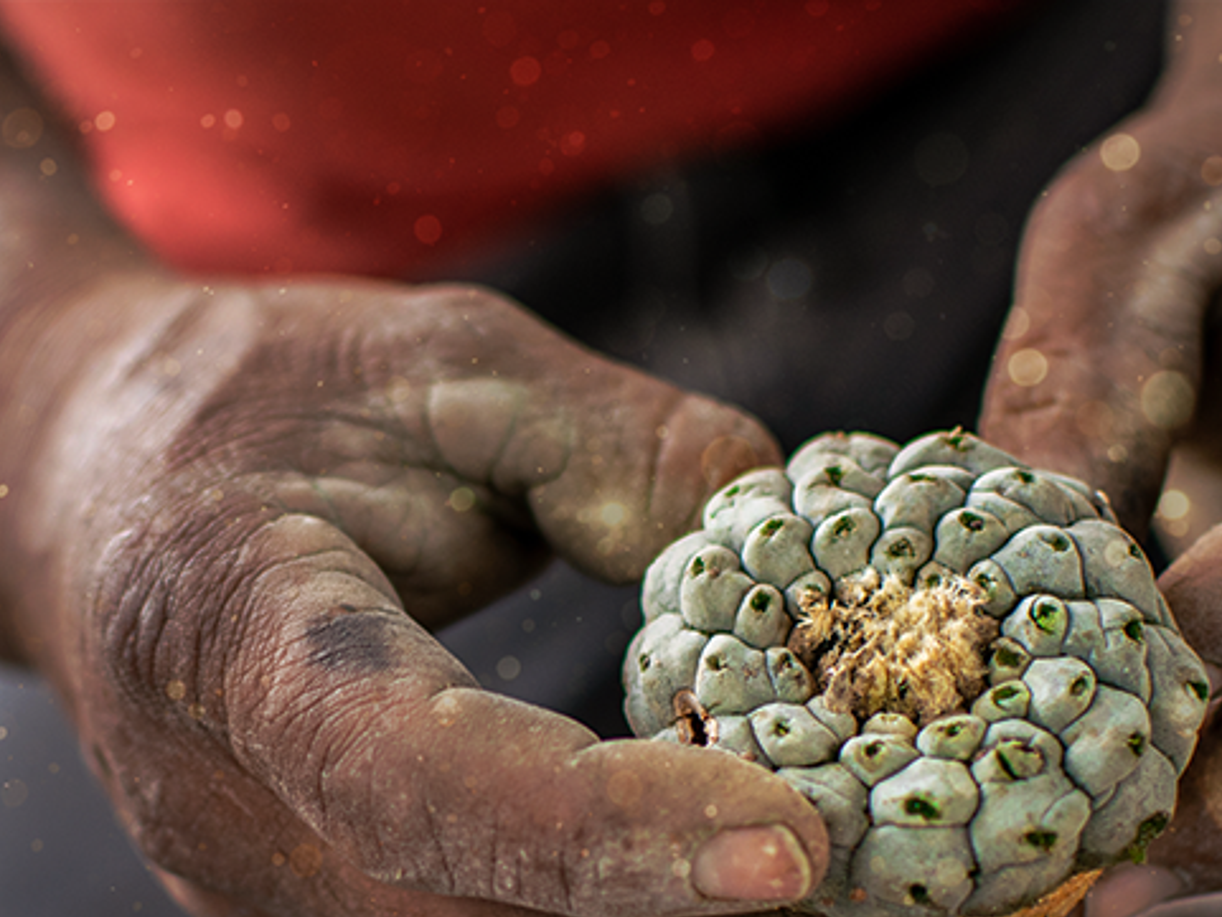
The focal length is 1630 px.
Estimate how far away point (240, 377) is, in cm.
25.3
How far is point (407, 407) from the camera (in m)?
0.251
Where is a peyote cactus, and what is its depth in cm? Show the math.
Location: (928, 674)
Endpoints: (684, 537), (1167, 816)
Span in the image = √((1167 - 684)² + (816 - 537)²) = 558 px
Real span ≈ 7.0 cm
Depth = focal length × real span / span in the image = 1630 × 7.0 / 558 = 20.4 cm
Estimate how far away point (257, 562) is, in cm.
22.6
